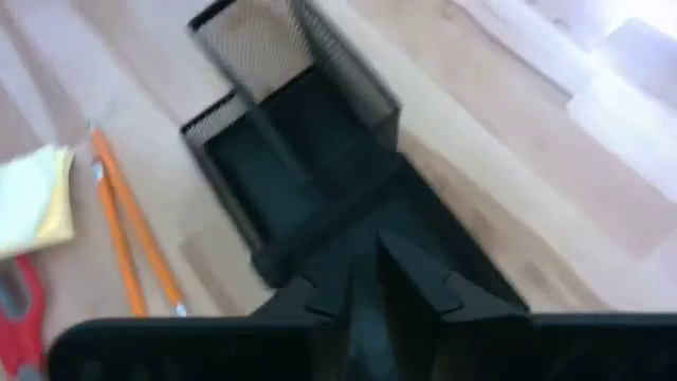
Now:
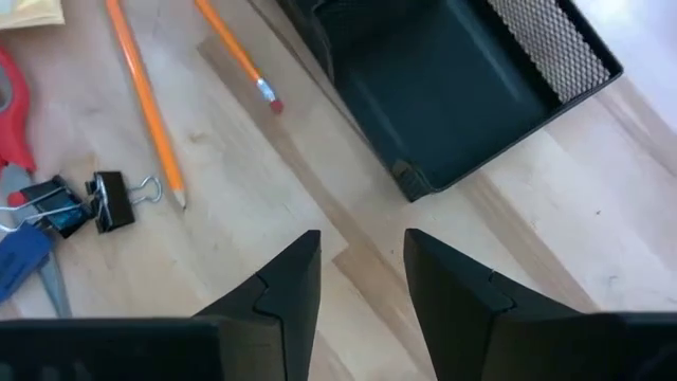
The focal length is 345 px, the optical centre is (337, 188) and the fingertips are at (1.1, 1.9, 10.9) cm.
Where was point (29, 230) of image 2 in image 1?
out of view
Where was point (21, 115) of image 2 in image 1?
[38, 319]
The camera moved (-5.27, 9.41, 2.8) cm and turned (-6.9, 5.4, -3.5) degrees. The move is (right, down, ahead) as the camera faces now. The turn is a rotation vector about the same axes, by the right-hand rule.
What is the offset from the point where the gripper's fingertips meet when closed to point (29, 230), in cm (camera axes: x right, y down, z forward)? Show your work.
In image 1: out of view, so can't triangulate
Depth by eye: about 19.0 cm
Right of the camera: about -17.2 cm
Down from the camera: about 2.3 cm
From the fingertips = (right, down, depth) - fingertips = (-17.2, 2.3, 19.0) - (1.1, 1.9, 10.9) = (-18.3, 0.4, 8.1) cm
Between the fingers? no
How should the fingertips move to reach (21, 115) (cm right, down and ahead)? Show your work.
In image 1: (38, 319)
Lens distortion: small
Without the rotation = (38, 319) rotated by (6.9, -5.4, 3.5) degrees = (-18, 263)
Disparity in y = 263 - 115 = 148 px
Pixels from centre = 263 - 188 = 75 px
Depth = (focal length * move down - pixels from centre * move ahead) / disparity = (345 * 9.41 - 75 * 2.8) / 148 = (3246.45 - 210) / 148 = 3036.45 / 148 = 20.5 cm
Right of the camera: about -19.0 cm
Down from the camera: about -4.4 cm
From the fingertips = (right, down, depth) - fingertips = (-19.0, -4.4, 20.5) - (1.1, 1.9, 10.9) = (-20.1, -6.3, 9.6) cm
Between the fingers? no
